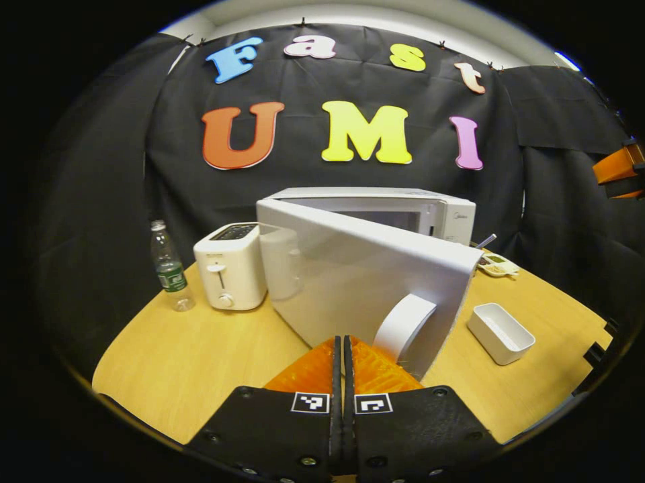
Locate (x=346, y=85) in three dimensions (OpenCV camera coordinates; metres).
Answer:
(0.066, -0.693, 0.624)

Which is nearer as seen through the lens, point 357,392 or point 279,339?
point 357,392

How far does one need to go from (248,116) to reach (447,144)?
31.02 inches

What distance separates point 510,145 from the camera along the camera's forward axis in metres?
0.636

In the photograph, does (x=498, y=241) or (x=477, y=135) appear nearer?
(x=477, y=135)

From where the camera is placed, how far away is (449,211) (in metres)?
0.336

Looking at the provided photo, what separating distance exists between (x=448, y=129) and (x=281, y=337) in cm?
100.1

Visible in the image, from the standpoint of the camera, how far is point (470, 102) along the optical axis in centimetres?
61.5

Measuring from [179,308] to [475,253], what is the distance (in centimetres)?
51.0

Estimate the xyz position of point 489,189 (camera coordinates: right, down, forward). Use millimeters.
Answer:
(750, -279, 734)

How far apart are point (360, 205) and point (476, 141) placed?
81.0 cm

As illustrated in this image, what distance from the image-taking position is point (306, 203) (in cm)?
34.6

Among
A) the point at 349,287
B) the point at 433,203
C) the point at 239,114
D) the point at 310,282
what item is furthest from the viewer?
the point at 239,114

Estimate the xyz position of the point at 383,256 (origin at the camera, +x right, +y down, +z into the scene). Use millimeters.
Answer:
(40, 11, 135)

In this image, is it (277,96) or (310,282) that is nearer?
(310,282)

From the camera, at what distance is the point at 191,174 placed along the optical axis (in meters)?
0.634

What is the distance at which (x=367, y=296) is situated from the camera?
15.4 centimetres

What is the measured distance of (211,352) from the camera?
0.278 metres

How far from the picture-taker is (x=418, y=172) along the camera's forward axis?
73.4 cm

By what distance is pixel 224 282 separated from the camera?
375 mm

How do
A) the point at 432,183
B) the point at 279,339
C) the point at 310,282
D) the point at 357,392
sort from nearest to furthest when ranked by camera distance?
the point at 357,392
the point at 310,282
the point at 279,339
the point at 432,183

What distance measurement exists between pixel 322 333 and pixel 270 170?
2.067 ft

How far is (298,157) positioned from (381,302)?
2.220 ft
